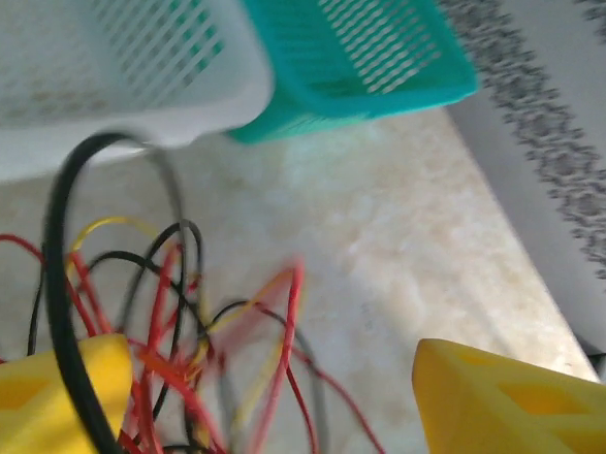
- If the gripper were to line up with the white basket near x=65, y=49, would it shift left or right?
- left
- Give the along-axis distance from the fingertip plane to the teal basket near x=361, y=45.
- approximately 40.2 centimetres
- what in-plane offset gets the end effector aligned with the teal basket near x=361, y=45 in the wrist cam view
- right by 9.7 centimetres and up by 3.9 centimetres
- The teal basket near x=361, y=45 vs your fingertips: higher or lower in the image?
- higher
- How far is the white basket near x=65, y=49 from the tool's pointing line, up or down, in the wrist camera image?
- up by 5.1 centimetres
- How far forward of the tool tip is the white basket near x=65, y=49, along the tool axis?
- approximately 21.5 centimetres
